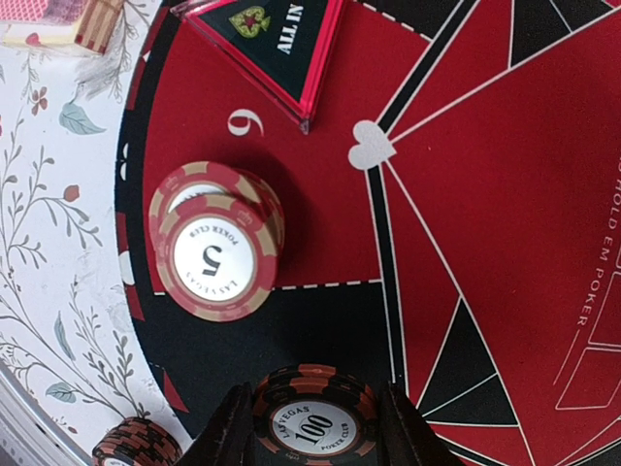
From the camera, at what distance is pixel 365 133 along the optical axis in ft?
0.345

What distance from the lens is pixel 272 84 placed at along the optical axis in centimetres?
10.2

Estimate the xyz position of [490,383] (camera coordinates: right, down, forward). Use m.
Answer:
(0.075, 0.065, 0.116)

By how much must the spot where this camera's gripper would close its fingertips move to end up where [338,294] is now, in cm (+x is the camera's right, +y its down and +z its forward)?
(0.8, -3.0, 2.1)

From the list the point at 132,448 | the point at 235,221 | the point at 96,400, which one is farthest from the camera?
the point at 96,400

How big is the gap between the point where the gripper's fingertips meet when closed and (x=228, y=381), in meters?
0.049

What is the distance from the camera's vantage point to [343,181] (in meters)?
0.108

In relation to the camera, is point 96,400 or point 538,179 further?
point 96,400

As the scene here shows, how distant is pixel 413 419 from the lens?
6.9cm

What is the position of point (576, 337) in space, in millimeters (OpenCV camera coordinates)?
(118, 47, 109)

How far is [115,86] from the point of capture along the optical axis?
0.111 metres

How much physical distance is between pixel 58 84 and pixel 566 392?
282 millimetres

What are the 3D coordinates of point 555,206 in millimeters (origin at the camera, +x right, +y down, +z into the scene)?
(92, -9, 102)

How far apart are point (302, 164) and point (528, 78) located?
0.091m

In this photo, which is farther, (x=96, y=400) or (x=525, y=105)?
(x=96, y=400)

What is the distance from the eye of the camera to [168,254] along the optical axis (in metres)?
0.096

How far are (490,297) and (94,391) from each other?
0.197 metres

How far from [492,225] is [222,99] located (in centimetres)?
10.5

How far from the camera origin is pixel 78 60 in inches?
4.34

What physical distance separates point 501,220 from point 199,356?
0.420 ft

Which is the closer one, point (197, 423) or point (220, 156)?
point (220, 156)

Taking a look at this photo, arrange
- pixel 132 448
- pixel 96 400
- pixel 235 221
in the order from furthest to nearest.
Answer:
1. pixel 96 400
2. pixel 132 448
3. pixel 235 221

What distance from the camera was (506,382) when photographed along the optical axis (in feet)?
0.378

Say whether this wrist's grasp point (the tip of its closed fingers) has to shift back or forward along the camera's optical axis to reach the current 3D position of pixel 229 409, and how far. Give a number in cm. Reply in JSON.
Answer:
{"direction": "back", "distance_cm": 1.7}

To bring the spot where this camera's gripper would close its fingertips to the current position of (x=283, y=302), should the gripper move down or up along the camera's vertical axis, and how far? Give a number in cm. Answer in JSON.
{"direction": "up", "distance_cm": 2.7}

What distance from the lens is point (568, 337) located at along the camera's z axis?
11.0 centimetres

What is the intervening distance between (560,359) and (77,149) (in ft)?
0.765
